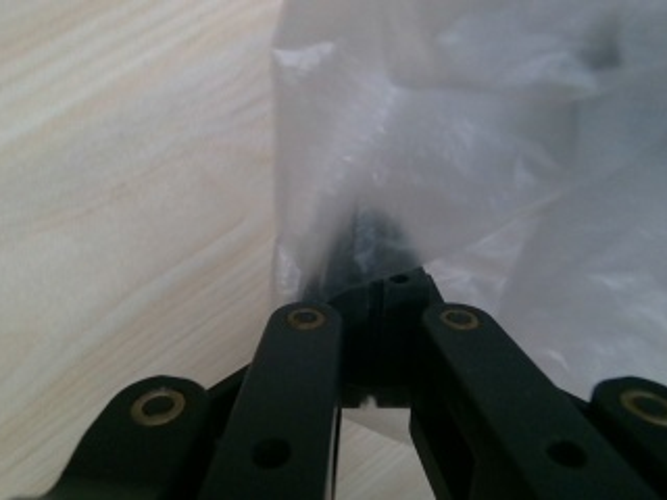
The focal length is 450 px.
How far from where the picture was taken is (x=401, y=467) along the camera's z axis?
0.462 feet

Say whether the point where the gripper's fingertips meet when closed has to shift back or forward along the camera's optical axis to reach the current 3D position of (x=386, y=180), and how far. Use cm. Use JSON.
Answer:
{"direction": "forward", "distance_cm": 3.7}

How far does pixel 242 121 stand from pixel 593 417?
0.125 metres

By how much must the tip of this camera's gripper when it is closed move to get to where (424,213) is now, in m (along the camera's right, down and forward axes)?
(0.021, -0.014, 0.036)

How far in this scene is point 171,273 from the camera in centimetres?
13.8

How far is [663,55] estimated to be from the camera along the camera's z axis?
16.6cm

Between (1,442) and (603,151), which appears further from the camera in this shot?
(603,151)

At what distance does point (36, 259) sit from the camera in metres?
0.134

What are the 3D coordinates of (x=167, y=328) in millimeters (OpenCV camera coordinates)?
(-50, 24, 136)

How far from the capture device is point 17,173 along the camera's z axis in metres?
0.136

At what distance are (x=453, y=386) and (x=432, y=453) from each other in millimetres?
18

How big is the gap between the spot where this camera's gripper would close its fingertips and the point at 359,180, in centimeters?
4.3

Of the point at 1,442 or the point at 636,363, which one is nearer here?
the point at 1,442

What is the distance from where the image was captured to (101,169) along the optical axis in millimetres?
139

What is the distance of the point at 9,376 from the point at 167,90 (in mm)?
99

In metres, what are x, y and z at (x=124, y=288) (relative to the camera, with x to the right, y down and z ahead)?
(-0.064, 0.012, 0.136)

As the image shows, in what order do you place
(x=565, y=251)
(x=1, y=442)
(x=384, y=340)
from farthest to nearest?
(x=565, y=251) > (x=1, y=442) > (x=384, y=340)

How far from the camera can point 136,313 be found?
13.6cm

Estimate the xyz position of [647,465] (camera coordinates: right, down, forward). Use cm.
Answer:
(3.7, 2.6, 5.4)

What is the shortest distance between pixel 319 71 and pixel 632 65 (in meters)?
0.113

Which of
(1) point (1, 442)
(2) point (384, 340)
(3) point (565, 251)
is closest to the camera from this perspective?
(2) point (384, 340)

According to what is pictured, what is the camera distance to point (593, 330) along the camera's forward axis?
15.3 centimetres

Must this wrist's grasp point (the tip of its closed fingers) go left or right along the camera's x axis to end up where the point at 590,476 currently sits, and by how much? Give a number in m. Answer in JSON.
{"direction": "right", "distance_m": 0.019}

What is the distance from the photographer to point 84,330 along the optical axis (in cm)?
13.3

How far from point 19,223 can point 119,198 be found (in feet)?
0.098

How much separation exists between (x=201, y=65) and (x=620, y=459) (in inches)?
5.86
